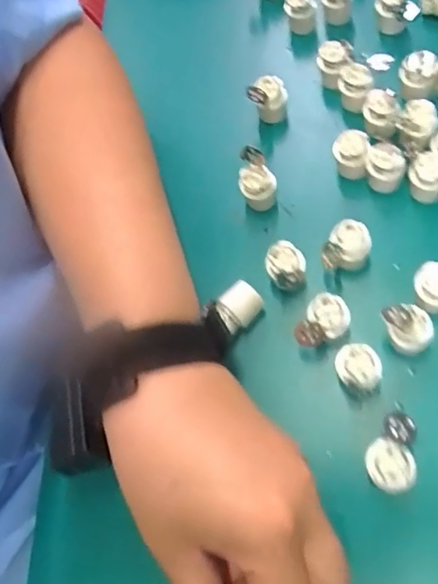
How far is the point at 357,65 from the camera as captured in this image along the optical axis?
319 mm

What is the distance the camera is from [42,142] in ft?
0.91

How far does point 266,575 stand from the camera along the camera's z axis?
203 millimetres

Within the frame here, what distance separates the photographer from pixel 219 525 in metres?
0.20

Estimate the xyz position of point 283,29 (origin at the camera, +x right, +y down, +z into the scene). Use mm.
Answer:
(48, -199, 378)

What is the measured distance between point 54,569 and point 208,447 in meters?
0.14

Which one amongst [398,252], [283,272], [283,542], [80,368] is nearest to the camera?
[283,542]

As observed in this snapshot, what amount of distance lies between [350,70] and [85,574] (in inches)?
12.94

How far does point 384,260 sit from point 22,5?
0.810ft

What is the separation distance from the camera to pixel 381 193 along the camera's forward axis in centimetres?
31.2

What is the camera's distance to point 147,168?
0.29 m

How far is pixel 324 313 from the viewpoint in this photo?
0.895ft

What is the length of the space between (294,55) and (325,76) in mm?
57

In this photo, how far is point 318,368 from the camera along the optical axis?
0.31 metres

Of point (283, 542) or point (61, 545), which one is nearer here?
point (283, 542)

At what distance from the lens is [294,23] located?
1.194ft

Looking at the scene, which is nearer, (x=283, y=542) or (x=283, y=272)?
(x=283, y=542)

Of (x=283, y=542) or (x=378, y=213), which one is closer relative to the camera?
(x=283, y=542)

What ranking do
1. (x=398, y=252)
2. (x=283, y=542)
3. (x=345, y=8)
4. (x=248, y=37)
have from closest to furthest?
1. (x=283, y=542)
2. (x=398, y=252)
3. (x=345, y=8)
4. (x=248, y=37)

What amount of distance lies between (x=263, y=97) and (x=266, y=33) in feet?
0.35

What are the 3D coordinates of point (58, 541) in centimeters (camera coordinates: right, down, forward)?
(-8.5, 13.1, 29.9)

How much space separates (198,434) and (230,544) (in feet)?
0.13

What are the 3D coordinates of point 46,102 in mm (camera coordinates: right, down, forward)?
(-91, -101, 274)
